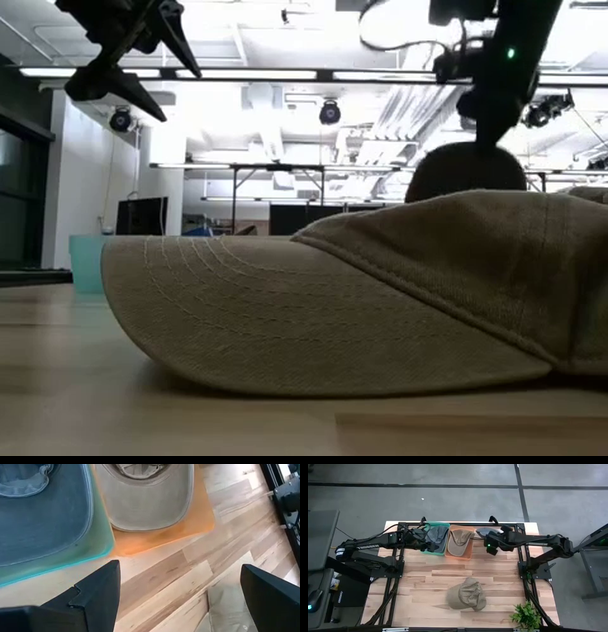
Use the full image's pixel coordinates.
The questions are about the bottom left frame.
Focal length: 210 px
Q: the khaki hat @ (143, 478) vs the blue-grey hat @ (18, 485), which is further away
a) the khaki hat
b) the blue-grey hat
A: a
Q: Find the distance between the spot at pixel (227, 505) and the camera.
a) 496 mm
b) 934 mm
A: a
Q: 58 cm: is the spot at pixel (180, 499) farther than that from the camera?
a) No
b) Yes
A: a
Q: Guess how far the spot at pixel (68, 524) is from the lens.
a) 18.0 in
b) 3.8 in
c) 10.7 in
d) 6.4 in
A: c
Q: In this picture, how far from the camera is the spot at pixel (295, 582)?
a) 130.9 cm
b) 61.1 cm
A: b
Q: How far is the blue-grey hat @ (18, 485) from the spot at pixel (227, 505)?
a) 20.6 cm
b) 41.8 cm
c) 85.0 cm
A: b
